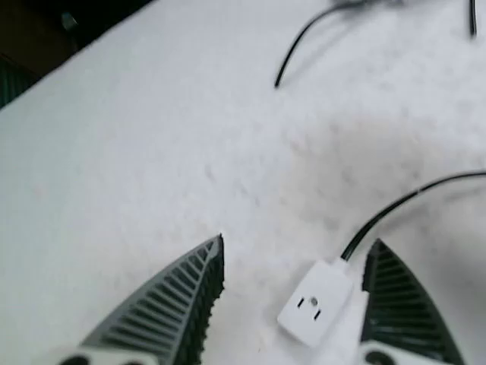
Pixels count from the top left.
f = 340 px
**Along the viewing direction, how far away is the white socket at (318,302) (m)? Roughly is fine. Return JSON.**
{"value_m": 0.20}

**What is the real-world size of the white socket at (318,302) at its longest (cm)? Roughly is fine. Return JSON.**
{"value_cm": 5}

